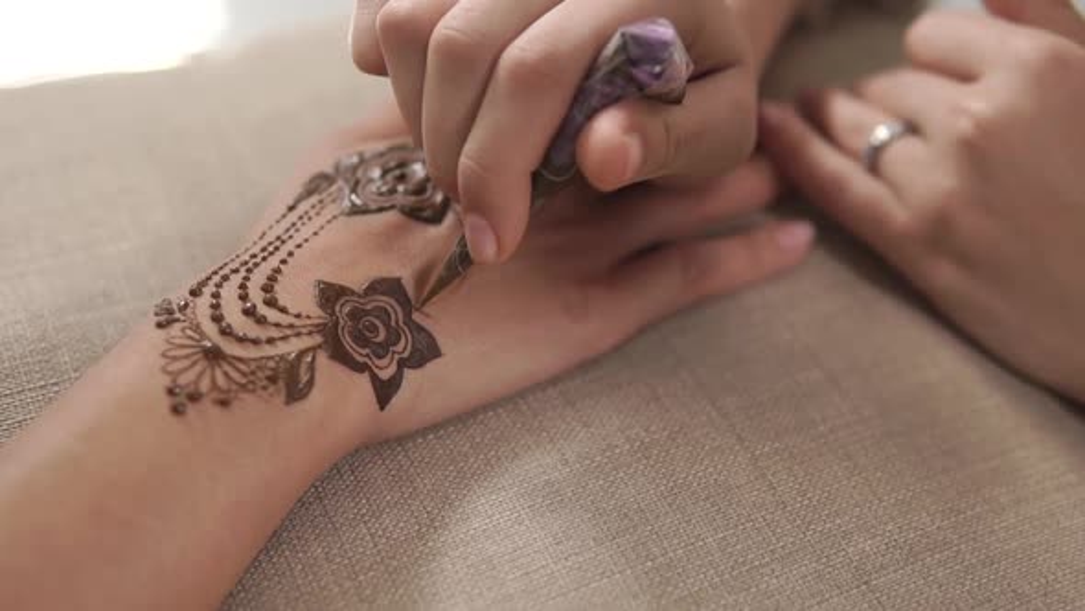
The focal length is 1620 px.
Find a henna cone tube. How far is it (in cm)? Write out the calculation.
Location: (600, 89)
Edges: (420, 306), (673, 26)
Span in pixels = √((673 - 420)² + (306 - 26)²) = 377 px
Physical span ≈ 10.0 cm
Depth = focal length · physical span / span in pixels = 1620 · 10.0 / 377 = 43.0 cm
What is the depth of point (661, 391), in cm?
47.4
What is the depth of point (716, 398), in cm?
47.3
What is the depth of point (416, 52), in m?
0.448
